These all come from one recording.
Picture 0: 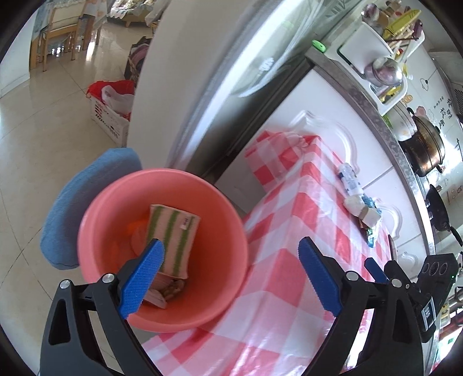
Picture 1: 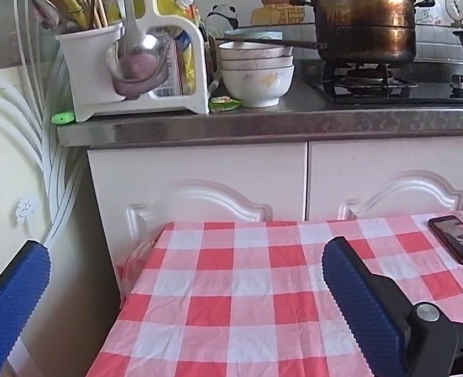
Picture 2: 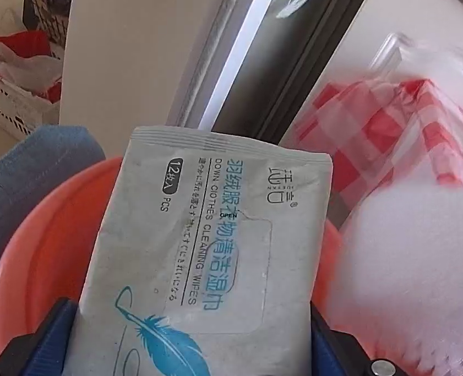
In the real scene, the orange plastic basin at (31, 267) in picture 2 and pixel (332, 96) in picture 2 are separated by 52 cm, point to point.
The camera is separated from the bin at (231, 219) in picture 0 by 27 cm.
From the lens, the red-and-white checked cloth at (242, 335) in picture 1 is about 38 cm away.
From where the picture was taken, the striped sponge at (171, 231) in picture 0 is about 29 cm away.
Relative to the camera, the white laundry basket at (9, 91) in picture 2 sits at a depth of 70 cm.
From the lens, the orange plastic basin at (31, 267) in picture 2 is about 13 cm away.
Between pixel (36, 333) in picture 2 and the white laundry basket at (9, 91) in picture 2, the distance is 85 cm.
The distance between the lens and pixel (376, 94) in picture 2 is 49 cm.
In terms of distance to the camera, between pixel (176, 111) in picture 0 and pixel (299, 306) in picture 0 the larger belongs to pixel (176, 111) in picture 0.
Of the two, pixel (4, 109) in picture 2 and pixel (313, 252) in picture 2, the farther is pixel (4, 109) in picture 2.
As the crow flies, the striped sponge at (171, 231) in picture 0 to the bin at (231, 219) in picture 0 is 11 cm.
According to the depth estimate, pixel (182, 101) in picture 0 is 27 cm from the camera.
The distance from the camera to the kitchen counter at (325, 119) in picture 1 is 51 cm.
